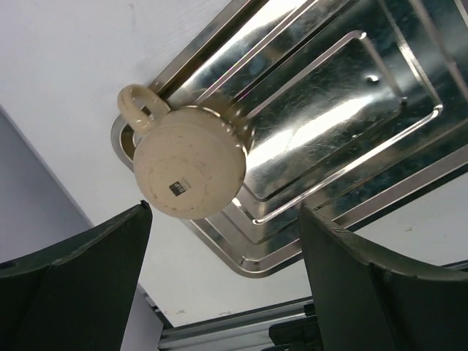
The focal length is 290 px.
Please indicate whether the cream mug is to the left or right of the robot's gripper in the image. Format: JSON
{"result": "left"}
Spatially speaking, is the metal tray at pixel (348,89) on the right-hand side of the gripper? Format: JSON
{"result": true}
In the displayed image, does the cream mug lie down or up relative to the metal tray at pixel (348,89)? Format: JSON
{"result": "down"}
